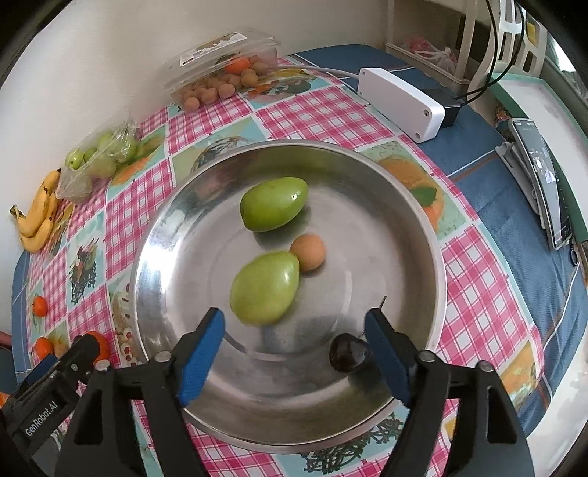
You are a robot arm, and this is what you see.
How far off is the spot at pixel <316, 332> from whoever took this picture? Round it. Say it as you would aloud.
fifteen centimetres
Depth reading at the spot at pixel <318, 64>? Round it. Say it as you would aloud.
twenty-nine centimetres
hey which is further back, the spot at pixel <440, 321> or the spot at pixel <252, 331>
the spot at pixel <252, 331>
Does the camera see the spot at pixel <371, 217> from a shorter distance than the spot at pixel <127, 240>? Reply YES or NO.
YES
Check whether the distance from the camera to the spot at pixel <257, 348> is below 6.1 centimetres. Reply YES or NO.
NO
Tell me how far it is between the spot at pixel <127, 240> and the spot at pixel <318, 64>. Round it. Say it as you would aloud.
thirty-nine centimetres
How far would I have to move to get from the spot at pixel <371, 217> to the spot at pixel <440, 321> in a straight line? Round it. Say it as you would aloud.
nine centimetres
